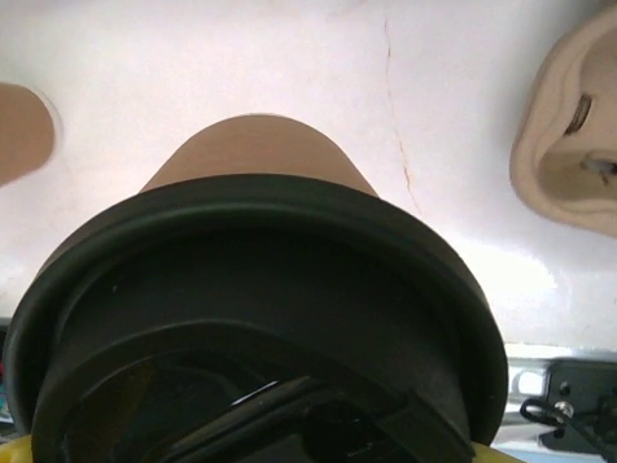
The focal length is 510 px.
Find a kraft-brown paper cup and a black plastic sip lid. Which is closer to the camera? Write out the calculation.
Kraft-brown paper cup: pixel (17, 116), depth ≈ 34.6 cm
Black plastic sip lid: pixel (256, 362), depth ≈ 7.4 cm
Comparison: 7.4 < 34.6
Closer to the camera: black plastic sip lid
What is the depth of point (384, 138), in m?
0.33
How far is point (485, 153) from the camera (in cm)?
31.1
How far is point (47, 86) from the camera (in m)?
0.38
